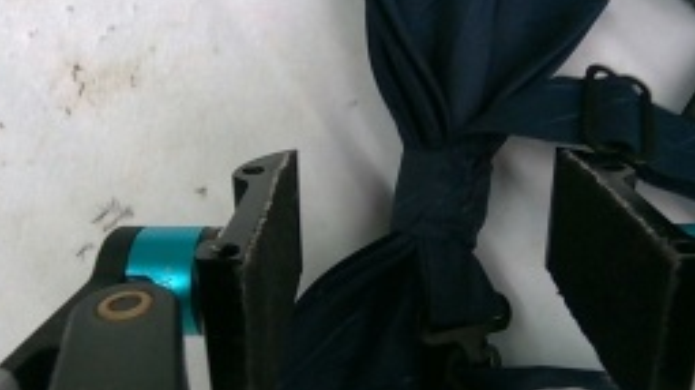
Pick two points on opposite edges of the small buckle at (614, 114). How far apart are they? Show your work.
Actual size ≈ 1.1 cm
Edge pixels: (581, 114), (652, 114)
Size in the image = 652 − 581 = 71 px
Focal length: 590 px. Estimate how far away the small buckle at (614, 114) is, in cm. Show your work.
Distance from the camera = focal length × actual size / size in the image = 590 × 1.1 / 71 = 9.1 cm
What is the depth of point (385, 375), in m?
0.091
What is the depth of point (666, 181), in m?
0.090
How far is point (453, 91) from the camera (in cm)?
9.2
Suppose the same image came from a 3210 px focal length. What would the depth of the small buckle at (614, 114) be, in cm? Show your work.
Distance from the camera = focal length × actual size / size in the image = 3210 × 1.1 / 71 = 49.7 cm
